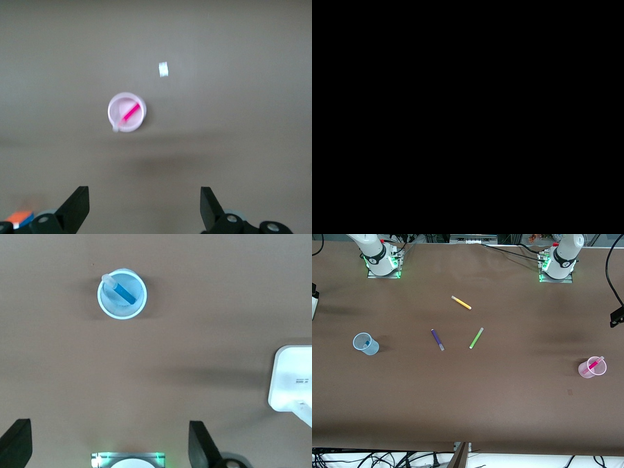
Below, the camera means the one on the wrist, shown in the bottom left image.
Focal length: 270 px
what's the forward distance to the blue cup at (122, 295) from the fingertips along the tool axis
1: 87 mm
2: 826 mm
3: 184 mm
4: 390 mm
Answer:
4
